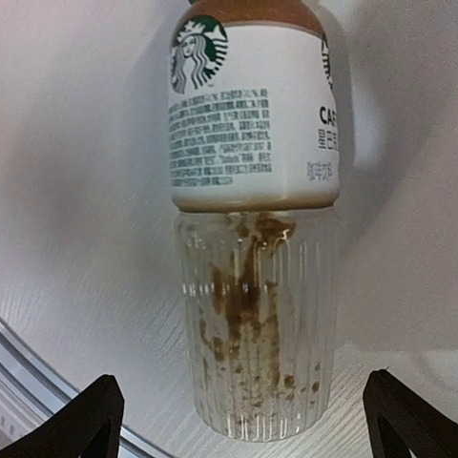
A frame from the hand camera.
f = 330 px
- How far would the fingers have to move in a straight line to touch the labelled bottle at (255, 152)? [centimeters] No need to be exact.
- Roughly 7 cm.
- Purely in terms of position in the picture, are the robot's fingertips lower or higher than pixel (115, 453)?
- Higher.
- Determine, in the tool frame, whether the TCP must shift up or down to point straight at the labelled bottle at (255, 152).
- Up.
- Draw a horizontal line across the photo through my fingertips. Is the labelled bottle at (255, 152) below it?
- No.
